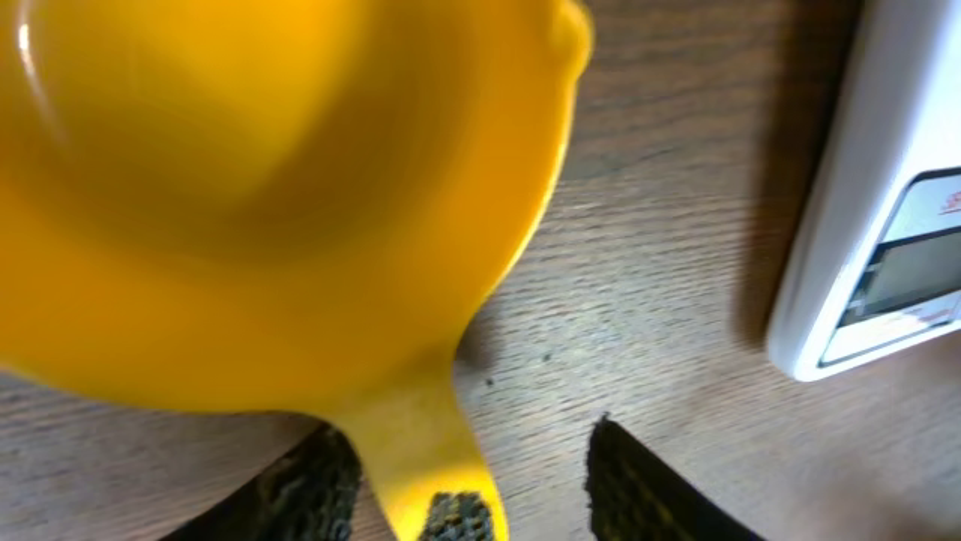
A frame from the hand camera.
[request] Is the gripper pointing at the yellow scoop at x=281, y=157 tightly enough, meaning within 3 cm?
[reply] nope
[request] Give the two-axis move, ignoring depth, that centers the gripper on the white scale at x=868, y=298. No need to be exact.
[reply] right 10 cm and up 1 cm
[request] The yellow scoop at x=281, y=157 is how far from the camera? No need to be exact.
[reply] approximately 7 cm
